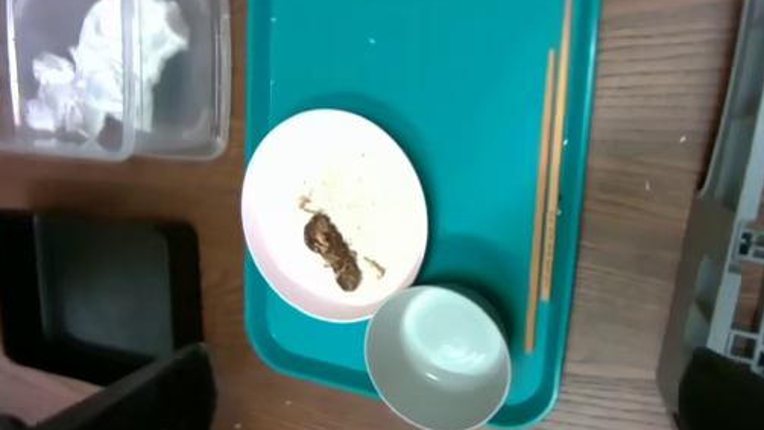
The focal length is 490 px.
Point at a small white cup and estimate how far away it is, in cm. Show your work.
Pixel: (438, 356)
Edges: (366, 359), (509, 359)
Apparent size = 509 − 366 = 143 px
Actual size ≈ 11.6 cm
Distance from the camera = focal length × actual size / apparent size = 490 × 11.6 / 143 = 39.7 cm
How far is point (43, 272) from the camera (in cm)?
59.4
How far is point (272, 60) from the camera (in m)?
0.451
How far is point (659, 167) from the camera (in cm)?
35.6
